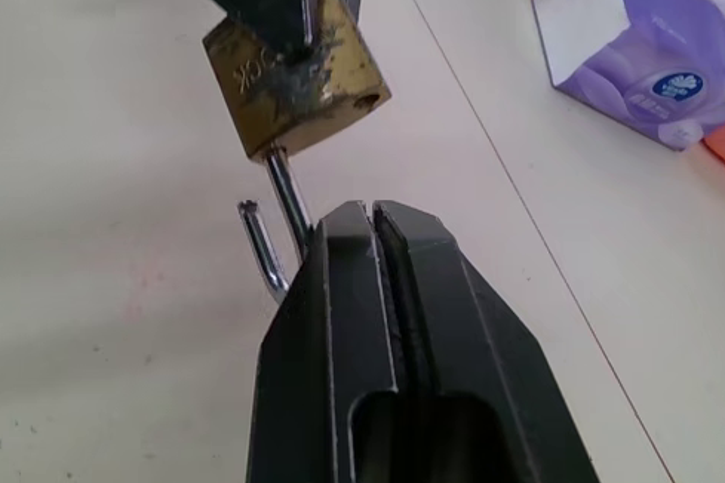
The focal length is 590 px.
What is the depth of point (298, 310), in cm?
6.9
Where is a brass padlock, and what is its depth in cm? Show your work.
Location: (283, 104)
Opposite edges: (226, 103), (360, 36)
Size in the image = sqrt((360 - 226)^2 + (103 - 36)^2) = 150 px
Physical size: about 2.6 cm
Distance from the camera = focal length * physical size / size in the image = 590 * 2.6 / 150 = 10.2 cm
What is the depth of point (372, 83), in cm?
9.4
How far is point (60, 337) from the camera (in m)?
0.151
